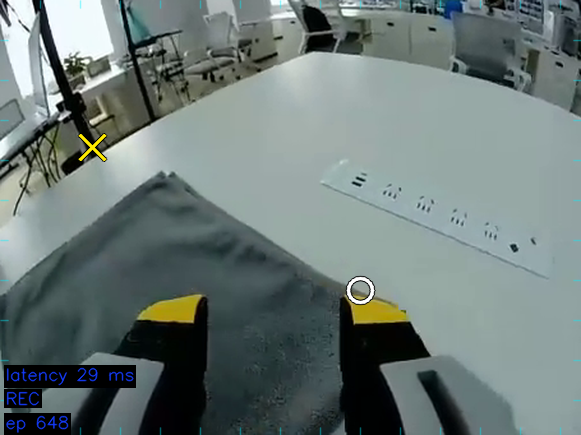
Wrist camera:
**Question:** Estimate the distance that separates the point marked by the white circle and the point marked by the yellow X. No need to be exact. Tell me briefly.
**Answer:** Somewhere around 79 centimetres.

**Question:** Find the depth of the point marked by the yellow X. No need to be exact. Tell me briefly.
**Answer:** Roughly 61 centimetres.

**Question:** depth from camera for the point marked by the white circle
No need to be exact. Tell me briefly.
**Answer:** Somewhere near 22 centimetres.

